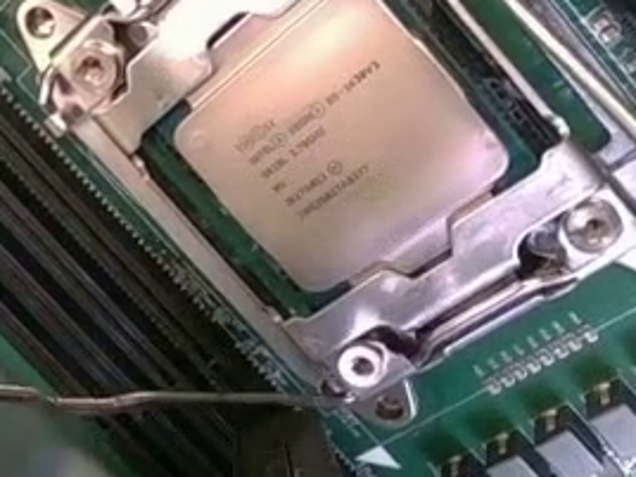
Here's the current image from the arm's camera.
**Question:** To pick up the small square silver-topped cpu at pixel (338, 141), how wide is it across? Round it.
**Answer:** 4 cm

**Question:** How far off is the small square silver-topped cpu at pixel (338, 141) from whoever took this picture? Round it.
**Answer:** 15 cm

